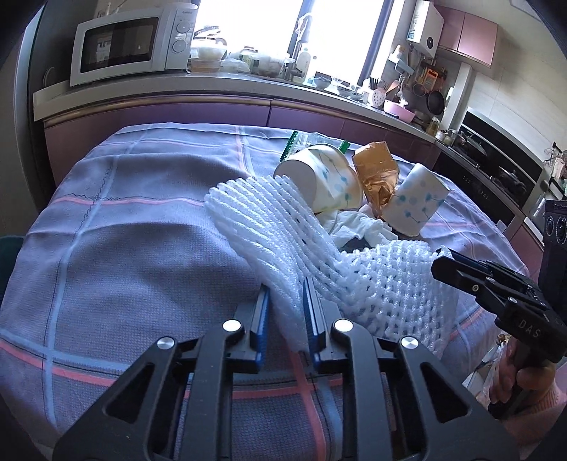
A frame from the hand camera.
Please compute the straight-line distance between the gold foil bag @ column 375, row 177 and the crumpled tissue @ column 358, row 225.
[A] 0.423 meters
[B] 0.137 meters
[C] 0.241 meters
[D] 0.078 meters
D
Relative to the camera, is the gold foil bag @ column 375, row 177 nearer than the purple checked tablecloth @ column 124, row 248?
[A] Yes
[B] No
B
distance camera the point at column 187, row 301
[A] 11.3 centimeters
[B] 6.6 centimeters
A
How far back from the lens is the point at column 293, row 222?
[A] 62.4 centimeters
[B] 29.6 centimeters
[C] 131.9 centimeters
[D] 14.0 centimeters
D
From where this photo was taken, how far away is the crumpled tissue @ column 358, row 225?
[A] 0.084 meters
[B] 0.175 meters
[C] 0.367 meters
B
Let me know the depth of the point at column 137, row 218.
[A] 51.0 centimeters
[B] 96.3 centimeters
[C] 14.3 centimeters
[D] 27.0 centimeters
C
